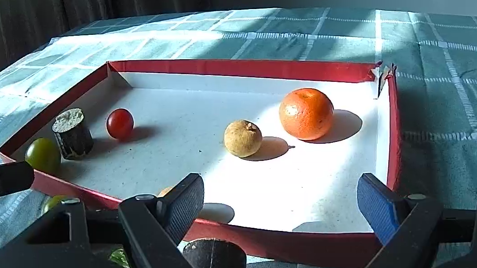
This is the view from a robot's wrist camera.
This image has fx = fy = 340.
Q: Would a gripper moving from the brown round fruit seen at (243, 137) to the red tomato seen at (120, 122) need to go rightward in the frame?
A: no
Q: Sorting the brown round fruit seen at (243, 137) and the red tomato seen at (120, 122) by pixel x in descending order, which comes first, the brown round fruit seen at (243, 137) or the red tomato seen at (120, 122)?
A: the brown round fruit
